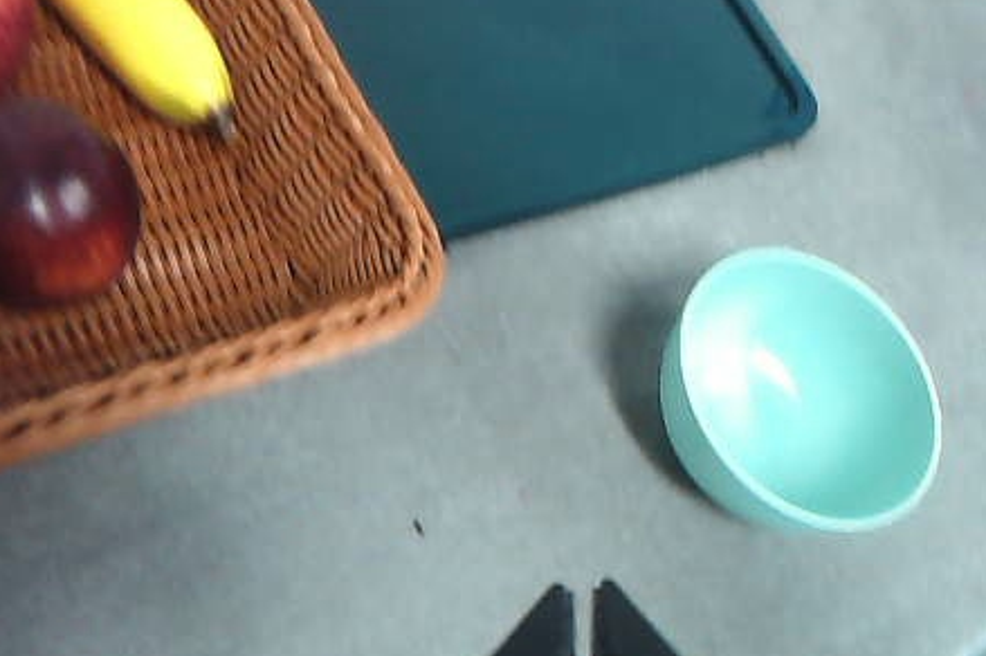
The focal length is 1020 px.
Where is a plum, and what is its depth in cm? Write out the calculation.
Pixel: (37, 201)
Edges: (8, 98), (59, 303)
Apparent span = √((59 − 8)² + (303 − 98)²) = 211 px
True span ≈ 6.4 cm
Depth = focal length × true span / apparent span = 1020 × 6.4 / 211 = 30.9 cm
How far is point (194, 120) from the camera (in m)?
0.367
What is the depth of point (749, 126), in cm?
53.4
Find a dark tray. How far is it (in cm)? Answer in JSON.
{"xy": [549, 52], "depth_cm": 50.0}
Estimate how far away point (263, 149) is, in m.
0.384
